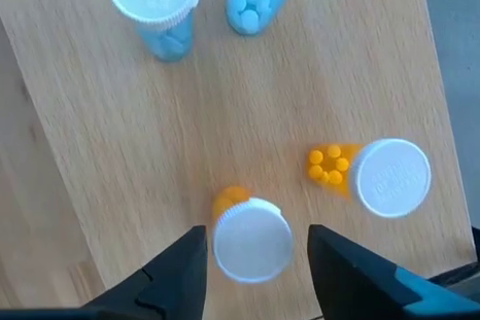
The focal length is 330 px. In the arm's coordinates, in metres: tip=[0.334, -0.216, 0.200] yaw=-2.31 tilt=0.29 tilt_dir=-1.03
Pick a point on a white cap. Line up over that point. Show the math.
White cap: pixel (252, 241)
Where the gripper would land: (264, 237)
Gap right in the image: about -0.004 m
Gap up in the image: about -0.001 m
Image right, in the arm's axes = (cos(yaw), sin(yaw)) = (cos(-2.31), sin(-2.31)) = (-0.674, -0.739)
Image up, in the arm's axes = (-sin(yaw), cos(yaw)) = (0.739, -0.674)
Move = gap right * image right + gap up * image up = -0.004 * (-0.674, -0.739) + (-0.001) * (0.739, -0.674) = (0.002, 0.004) m
New position = tip + move = (0.334, -0.216) + (0.002, 0.004) = (0.336, -0.212) m
Length of the move = sqrt(0.002^2 + 0.004^2) = 0.004 m
Lined up already (within 0.02 m)? 0.004 < 0.02, so yes
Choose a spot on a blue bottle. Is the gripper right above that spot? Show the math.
Blue bottle: pixel (252, 10)
Where the gripper would land: (264, 237)
Gap right in the image: about 0.002 m
Gap up in the image: about 0.090 m
Image right, in the arm's axes = (cos(yaw), sin(yaw)) = (cos(-2.31), sin(-2.31)) = (-0.674, -0.739)
Image up, in the arm's axes = (-sin(yaw), cos(yaw)) = (0.739, -0.674)
Move = gap right * image right + gap up * image up = 0.002 * (-0.674, -0.739) + 0.090 * (0.739, -0.674) = (0.065, -0.062) m
New position = tip + move = (0.334, -0.216) + (0.065, -0.062) = (0.399, -0.278) m
Length of the move = sqrt(0.065^2 + (-0.062)^2) = 0.090 m
Lined up (within 0.02 m)? 0.090 >= 0.02, so no
